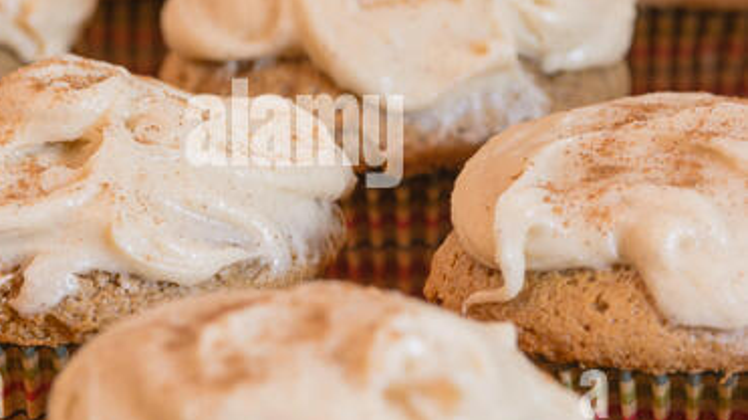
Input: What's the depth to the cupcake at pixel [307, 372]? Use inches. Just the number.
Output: 10.2
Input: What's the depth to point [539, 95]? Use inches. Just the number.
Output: 15.3
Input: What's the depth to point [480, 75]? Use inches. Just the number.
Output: 15.0
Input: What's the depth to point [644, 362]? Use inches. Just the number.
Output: 12.2
